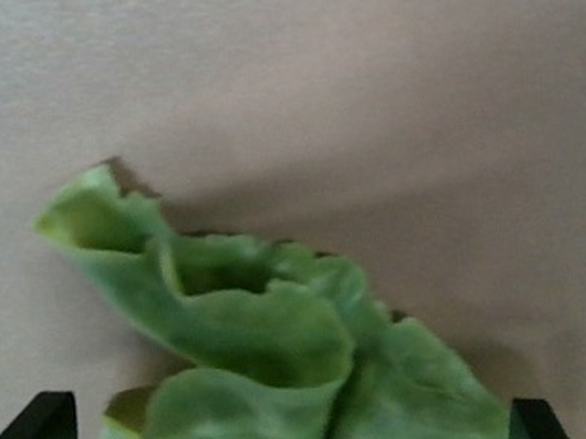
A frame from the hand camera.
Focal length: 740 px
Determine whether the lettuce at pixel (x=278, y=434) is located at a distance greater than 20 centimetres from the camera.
No.
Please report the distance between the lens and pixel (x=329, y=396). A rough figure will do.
Approximately 15 centimetres.
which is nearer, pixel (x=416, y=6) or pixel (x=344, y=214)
Pixel (x=416, y=6).
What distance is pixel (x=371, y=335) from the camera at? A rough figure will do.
Approximately 15 centimetres.
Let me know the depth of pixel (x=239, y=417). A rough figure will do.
Approximately 15 centimetres.
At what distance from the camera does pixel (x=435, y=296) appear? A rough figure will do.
Approximately 15 centimetres.
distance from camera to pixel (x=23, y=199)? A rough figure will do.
Approximately 15 centimetres.
